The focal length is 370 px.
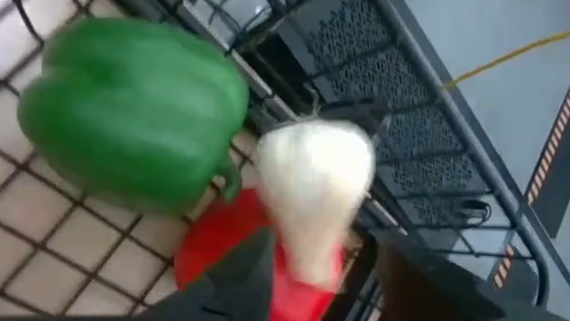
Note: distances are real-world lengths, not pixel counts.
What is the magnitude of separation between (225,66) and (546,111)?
2.580 meters

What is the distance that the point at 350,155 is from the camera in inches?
5.51

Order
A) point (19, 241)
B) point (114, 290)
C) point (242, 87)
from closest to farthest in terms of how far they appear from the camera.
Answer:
point (242, 87)
point (19, 241)
point (114, 290)

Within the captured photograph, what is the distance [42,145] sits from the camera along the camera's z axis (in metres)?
0.122

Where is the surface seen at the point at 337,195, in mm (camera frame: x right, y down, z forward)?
(20, 13, 138)

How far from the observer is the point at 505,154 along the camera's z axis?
1921 millimetres

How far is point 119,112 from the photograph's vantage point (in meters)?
0.121

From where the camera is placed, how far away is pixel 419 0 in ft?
5.067

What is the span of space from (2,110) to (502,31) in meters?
2.217

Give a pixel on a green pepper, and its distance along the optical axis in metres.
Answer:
(134, 114), 0.122 metres

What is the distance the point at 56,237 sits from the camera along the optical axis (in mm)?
173

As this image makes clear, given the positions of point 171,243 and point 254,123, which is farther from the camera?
point 254,123

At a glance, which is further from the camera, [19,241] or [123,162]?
[19,241]

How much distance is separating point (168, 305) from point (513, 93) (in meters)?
2.307

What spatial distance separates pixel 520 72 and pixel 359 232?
218.6cm

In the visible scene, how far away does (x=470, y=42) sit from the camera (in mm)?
1735

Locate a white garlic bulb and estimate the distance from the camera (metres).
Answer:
[316,199], 0.138 metres

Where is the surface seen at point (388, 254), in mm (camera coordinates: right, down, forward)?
(27, 24, 93)

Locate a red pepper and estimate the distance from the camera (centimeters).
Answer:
(209,238), 16.4 centimeters

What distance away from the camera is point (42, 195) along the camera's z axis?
0.558 feet
